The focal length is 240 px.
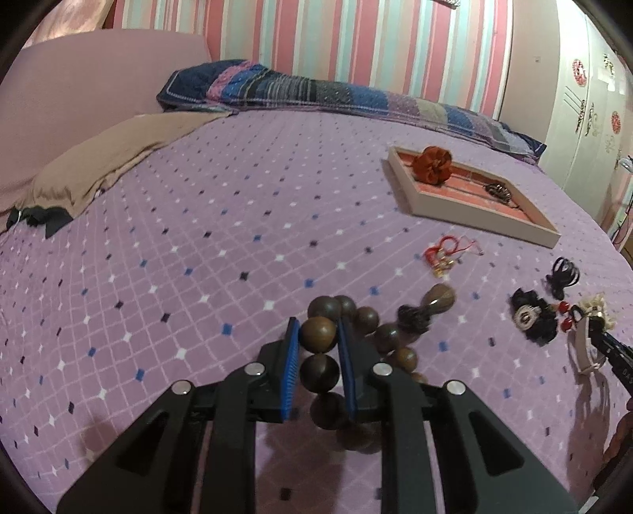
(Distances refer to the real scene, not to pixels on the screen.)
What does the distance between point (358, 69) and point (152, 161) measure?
1.55m

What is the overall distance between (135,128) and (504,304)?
941 millimetres

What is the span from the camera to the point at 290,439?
109mm

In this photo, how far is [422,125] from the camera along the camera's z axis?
0.96m

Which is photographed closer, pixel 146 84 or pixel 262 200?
pixel 262 200

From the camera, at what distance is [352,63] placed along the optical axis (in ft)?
4.16

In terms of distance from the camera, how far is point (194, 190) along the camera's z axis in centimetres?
31.4

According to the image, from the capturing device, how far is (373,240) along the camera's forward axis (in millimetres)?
254

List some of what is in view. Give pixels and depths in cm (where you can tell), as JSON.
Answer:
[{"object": "brown cloth", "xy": [118, 158], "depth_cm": 37.7}, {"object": "tray", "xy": [474, 220], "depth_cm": 30.1}, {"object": "brown wooden bead bracelet", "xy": [318, 336]}]

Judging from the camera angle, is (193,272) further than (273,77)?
No

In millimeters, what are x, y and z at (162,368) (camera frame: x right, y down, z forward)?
(-103, 73, 127)

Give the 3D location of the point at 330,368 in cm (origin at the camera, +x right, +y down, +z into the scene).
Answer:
(0.6, 4.7, 9.8)

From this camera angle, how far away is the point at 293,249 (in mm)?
229

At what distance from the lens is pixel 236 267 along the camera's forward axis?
0.20 metres

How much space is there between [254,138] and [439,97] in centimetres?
163.7

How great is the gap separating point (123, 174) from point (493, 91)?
91.93 inches

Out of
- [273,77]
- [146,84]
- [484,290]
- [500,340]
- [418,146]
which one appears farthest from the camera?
[273,77]

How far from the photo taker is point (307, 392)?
0.13 meters
